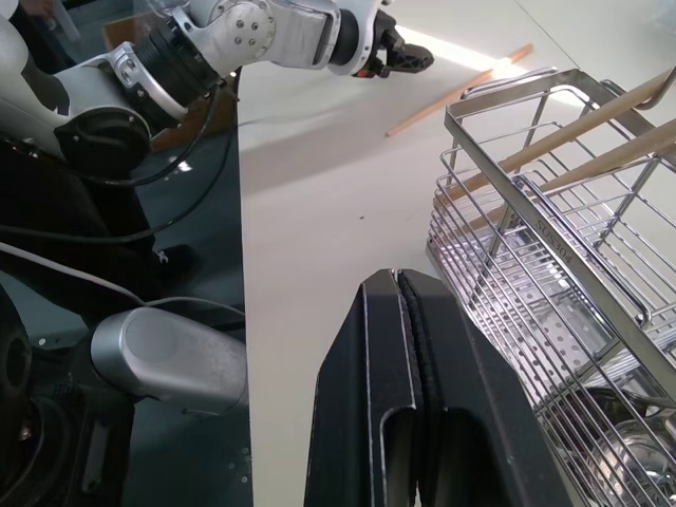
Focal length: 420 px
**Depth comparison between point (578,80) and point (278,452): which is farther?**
point (278,452)

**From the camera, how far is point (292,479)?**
about 24.4 cm

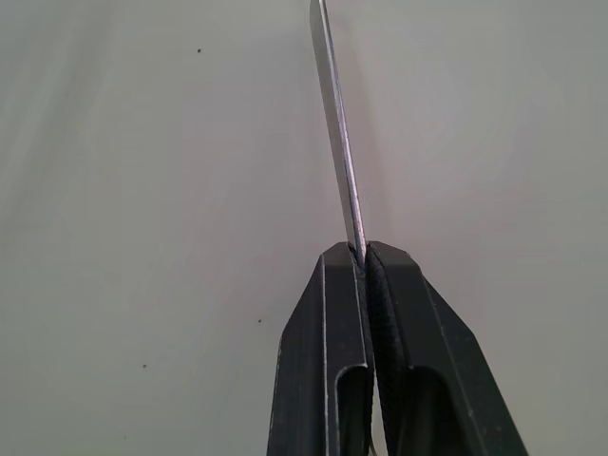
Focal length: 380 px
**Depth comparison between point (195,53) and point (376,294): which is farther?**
point (195,53)

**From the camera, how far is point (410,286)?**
about 7.1 cm

